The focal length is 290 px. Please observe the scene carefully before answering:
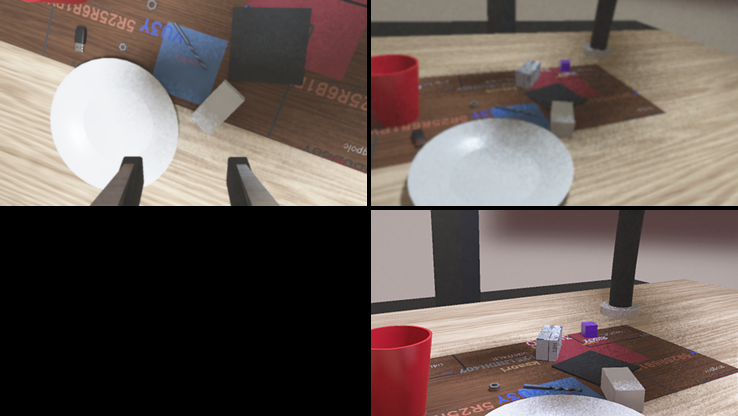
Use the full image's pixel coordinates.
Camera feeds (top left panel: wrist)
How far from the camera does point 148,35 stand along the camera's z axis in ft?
1.327

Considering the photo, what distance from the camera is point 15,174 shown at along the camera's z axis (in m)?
0.491

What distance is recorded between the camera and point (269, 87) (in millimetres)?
383

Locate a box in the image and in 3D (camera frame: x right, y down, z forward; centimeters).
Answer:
[217,107], at (4.4, 0.6, 37.0)

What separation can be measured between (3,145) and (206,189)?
0.351m

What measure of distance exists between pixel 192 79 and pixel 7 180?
37.3 centimetres

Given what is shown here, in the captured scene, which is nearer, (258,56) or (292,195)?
(258,56)

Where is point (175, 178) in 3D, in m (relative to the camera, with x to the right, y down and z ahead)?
(-0.012, 0.114, 0.432)

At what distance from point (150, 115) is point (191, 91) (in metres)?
0.071

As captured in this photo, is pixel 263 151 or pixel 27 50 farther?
pixel 27 50

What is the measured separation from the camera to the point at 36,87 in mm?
456

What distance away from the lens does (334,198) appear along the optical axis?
1.278 feet

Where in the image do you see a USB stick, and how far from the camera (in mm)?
(80, 38), 416 mm

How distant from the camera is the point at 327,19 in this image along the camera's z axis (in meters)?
0.355

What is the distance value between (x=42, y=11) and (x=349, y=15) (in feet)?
1.398

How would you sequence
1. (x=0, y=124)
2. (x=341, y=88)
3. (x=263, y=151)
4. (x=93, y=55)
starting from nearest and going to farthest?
(x=341, y=88), (x=263, y=151), (x=93, y=55), (x=0, y=124)

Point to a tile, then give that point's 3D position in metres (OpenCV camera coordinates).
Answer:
[269,44], at (0.111, -0.076, 0.371)

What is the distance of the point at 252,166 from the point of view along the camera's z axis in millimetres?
405

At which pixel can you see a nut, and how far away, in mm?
[149, 4], 392 mm

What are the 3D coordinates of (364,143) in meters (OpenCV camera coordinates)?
(0.234, 0.052, 0.370)

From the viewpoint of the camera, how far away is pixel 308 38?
0.363 metres

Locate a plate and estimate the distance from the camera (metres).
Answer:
(113, 120), 0.433 metres
